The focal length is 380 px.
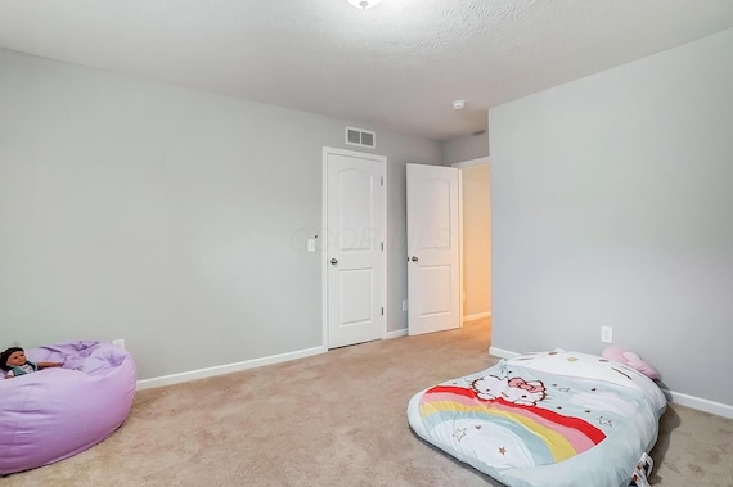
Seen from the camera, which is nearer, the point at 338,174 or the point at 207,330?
the point at 207,330

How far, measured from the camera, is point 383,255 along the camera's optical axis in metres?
4.42

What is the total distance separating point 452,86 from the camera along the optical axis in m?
3.18

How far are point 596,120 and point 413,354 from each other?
2622 mm

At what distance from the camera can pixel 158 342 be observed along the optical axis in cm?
307

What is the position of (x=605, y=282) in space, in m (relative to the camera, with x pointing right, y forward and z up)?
(1.87, 2.93, -0.30)

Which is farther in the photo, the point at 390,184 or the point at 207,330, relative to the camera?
the point at 390,184

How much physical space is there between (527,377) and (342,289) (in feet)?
6.83

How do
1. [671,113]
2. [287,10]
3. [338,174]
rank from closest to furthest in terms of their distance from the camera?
[287,10] < [671,113] < [338,174]

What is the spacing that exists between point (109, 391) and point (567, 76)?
388cm

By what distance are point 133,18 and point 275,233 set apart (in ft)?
6.43

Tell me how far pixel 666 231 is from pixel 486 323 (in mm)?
2807

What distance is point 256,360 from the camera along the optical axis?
352cm

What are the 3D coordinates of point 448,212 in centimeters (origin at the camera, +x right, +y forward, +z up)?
(105, 481, 40)

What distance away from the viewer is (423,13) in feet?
7.05

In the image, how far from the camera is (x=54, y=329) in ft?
8.91

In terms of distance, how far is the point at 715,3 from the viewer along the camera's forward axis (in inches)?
80.8

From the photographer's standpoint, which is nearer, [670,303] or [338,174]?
[670,303]

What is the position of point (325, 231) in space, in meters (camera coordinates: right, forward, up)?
(-0.42, 3.97, 0.12)

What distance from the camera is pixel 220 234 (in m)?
3.36

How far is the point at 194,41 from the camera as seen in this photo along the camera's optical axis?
2.47 meters

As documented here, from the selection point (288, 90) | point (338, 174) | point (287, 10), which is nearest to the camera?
point (287, 10)

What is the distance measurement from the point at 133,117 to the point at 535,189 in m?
3.42
